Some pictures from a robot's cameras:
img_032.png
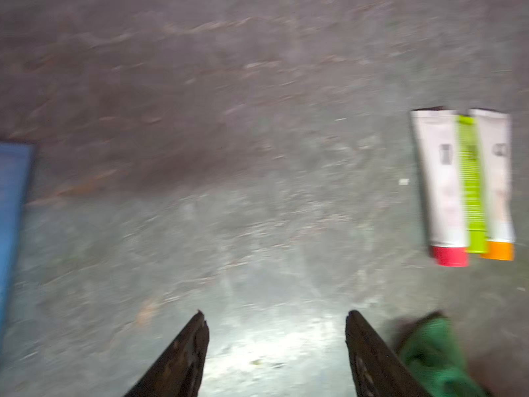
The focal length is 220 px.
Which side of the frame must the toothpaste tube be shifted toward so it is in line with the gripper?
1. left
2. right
1

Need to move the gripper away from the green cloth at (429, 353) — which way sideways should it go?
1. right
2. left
2

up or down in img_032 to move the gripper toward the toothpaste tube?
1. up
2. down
1

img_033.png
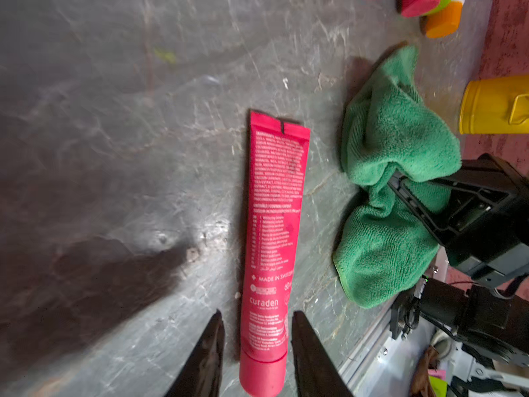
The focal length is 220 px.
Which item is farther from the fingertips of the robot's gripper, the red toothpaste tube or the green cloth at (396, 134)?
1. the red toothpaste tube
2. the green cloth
2

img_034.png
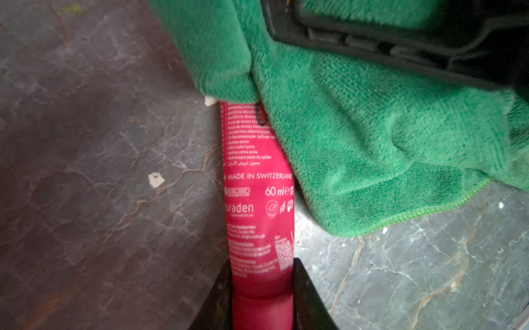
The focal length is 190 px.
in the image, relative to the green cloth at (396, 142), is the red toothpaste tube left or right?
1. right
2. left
2

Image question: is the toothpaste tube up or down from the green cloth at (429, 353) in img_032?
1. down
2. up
2

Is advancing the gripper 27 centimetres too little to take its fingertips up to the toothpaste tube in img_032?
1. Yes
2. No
2

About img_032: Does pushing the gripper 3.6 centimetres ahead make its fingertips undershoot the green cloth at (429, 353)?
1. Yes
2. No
1

